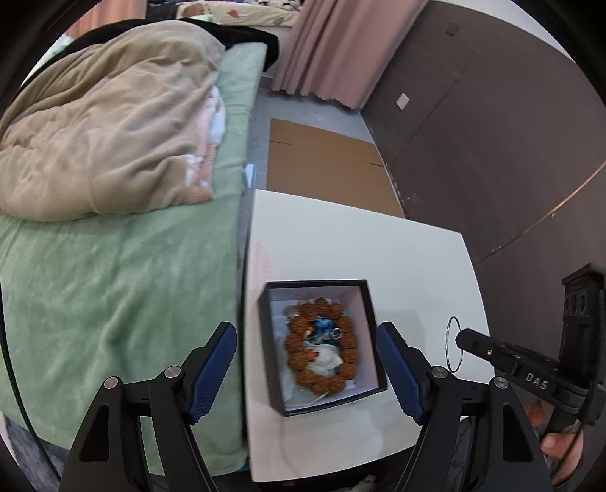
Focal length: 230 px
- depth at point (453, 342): 0.31 meters
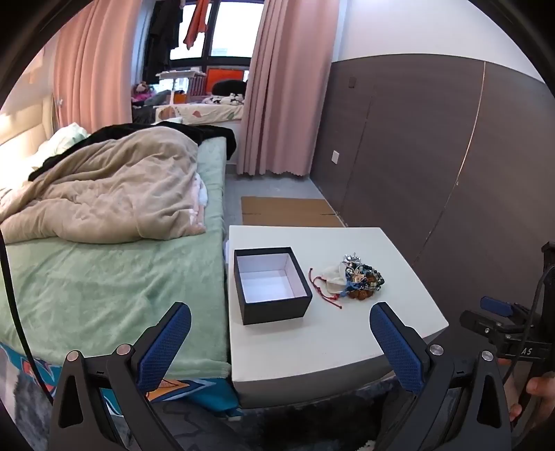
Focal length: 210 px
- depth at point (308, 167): 1.91 meters
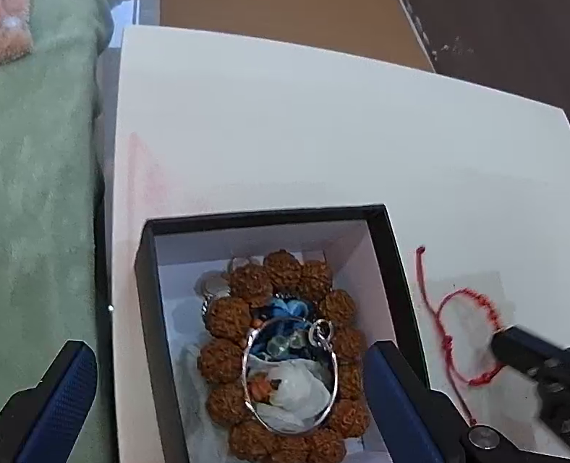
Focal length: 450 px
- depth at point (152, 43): 0.25 meters
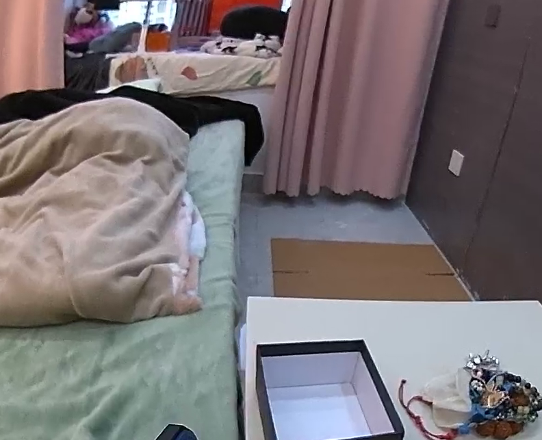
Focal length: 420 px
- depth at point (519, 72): 1.14 meters
